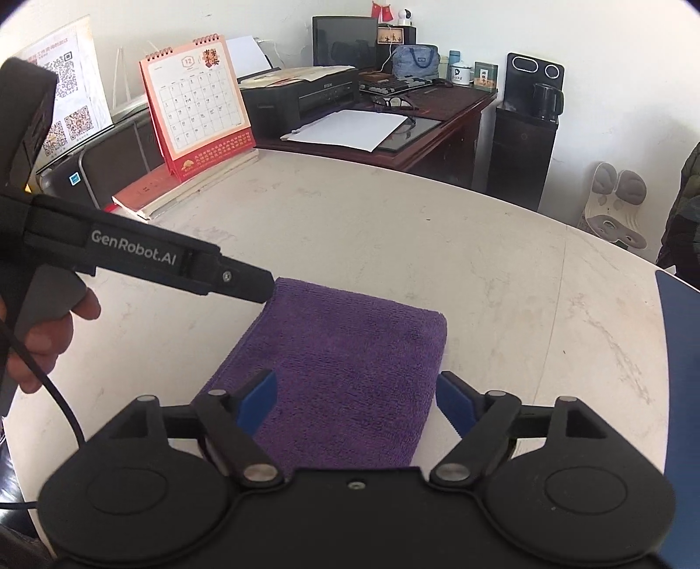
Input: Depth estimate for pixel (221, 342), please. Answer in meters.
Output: 0.285 m
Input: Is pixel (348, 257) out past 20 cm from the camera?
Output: yes
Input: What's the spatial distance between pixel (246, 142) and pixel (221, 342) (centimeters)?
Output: 43.7 cm
